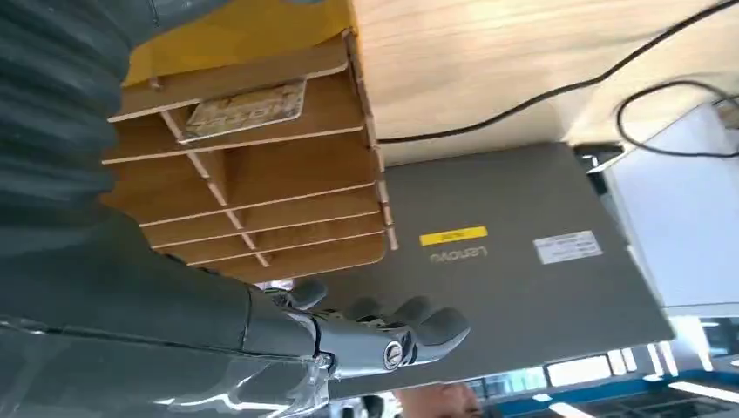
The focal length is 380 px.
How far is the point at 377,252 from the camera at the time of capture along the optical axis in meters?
0.295

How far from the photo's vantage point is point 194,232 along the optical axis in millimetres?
264

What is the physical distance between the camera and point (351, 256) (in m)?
0.297

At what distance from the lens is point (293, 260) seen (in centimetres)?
30.0

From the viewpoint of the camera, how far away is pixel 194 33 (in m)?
0.184

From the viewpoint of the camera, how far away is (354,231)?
10.89 inches

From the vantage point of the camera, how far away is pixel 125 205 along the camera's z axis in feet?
0.836

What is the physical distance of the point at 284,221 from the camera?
260mm

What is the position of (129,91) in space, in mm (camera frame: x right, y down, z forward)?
(-124, -62, 193)

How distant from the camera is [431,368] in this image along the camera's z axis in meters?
0.338
